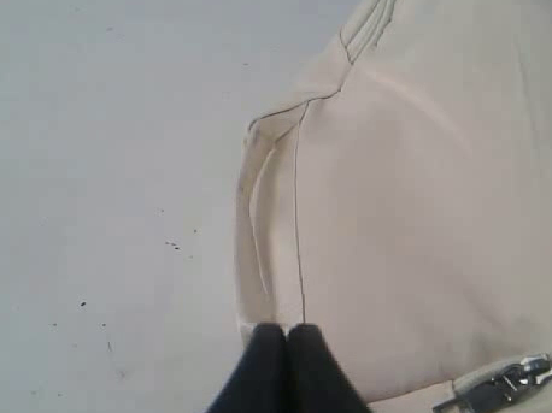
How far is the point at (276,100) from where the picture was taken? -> 0.423 m
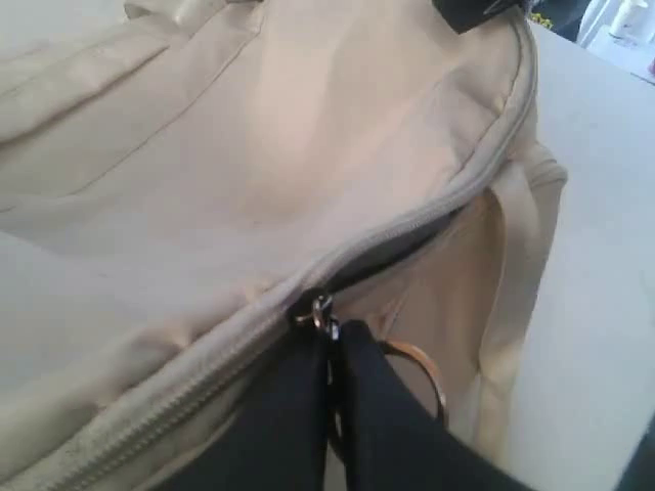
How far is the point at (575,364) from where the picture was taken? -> 0.337 m
